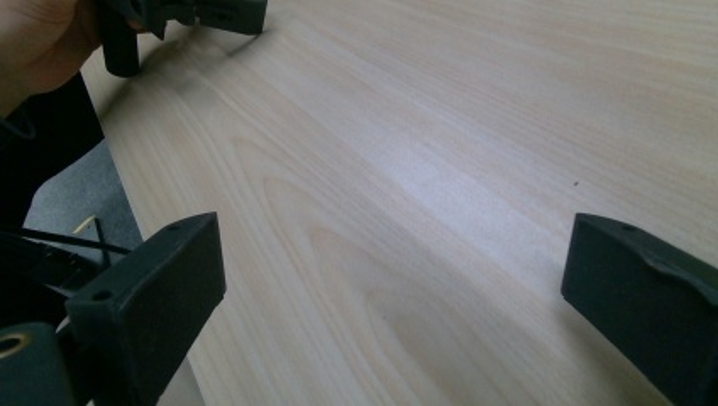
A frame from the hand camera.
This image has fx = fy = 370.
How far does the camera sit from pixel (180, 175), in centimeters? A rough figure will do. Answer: I'd say 22 cm.
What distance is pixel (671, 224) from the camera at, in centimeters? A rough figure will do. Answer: Somewhere near 11 cm.
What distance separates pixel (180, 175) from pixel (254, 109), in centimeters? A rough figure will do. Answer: approx 6 cm
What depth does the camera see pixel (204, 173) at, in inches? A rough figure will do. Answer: Its depth is about 8 in.
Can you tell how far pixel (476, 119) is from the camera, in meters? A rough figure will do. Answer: Approximately 0.16 m.
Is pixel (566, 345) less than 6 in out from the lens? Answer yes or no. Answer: yes
